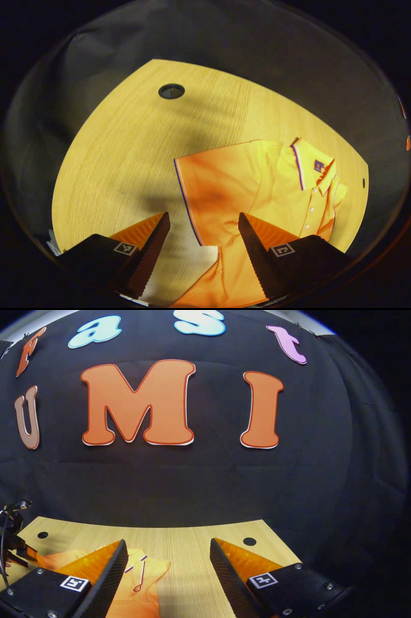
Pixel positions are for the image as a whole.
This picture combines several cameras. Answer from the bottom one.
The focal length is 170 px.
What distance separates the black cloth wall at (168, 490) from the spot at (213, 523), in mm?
261 mm
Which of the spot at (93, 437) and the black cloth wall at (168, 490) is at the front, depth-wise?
the spot at (93, 437)
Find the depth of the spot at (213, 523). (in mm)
634 mm
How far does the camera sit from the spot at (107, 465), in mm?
453 mm
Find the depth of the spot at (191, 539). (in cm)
54.1 cm
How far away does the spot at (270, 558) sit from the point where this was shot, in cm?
44.2 cm
